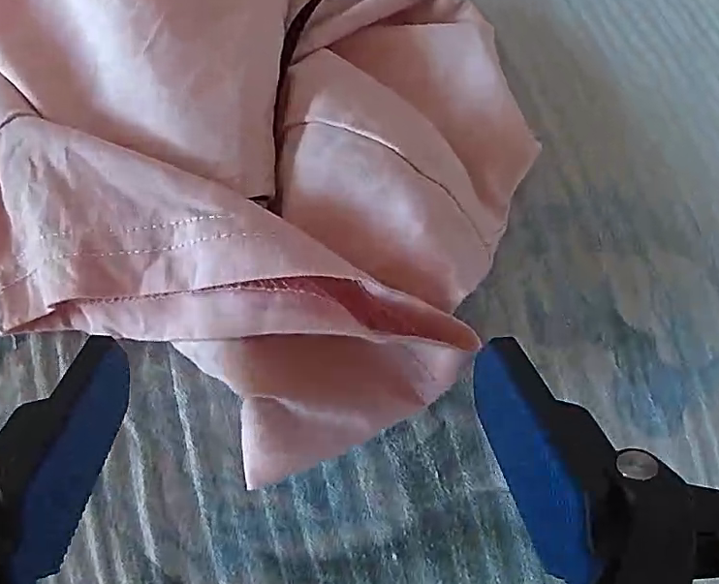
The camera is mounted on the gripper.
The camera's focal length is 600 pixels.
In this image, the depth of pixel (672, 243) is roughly 7 in.
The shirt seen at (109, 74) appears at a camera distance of 6 in.
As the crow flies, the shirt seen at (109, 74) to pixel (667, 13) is 9 in.
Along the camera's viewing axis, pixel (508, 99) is 7 in out.
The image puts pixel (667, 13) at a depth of 8 in.
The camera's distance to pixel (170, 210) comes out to 5 in.
